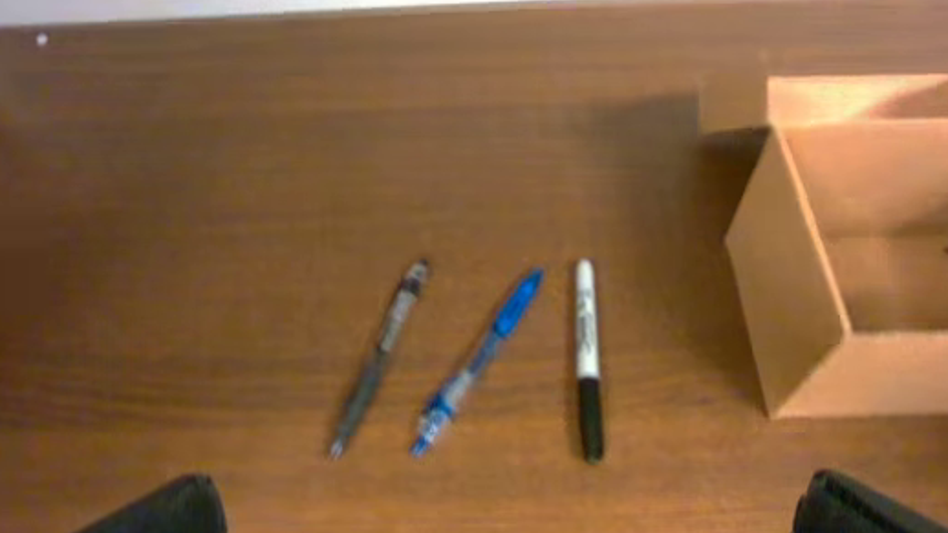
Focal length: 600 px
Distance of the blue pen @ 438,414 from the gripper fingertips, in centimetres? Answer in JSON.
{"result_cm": 24.9}
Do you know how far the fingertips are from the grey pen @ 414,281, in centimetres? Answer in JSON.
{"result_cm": 30.4}
